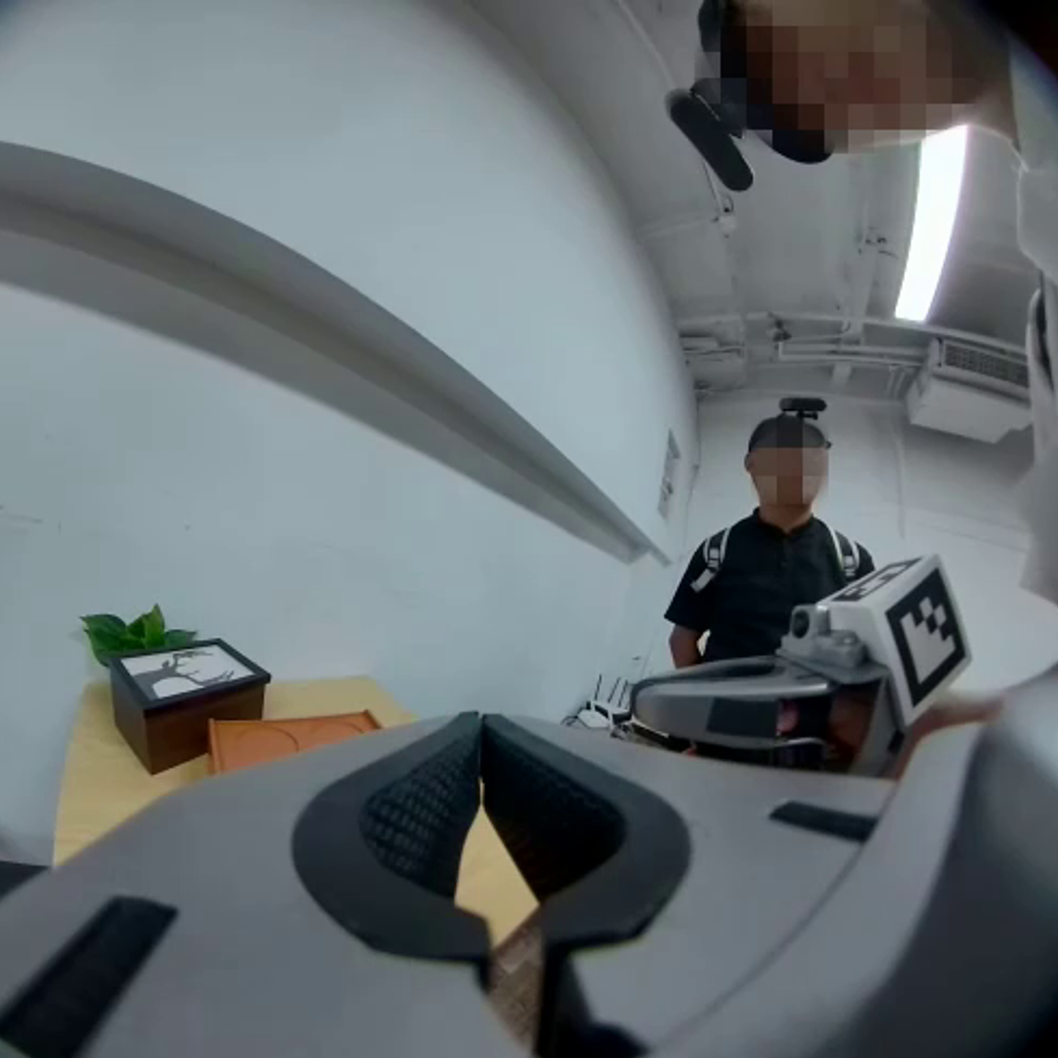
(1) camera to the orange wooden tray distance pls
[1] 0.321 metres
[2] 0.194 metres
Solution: [1]
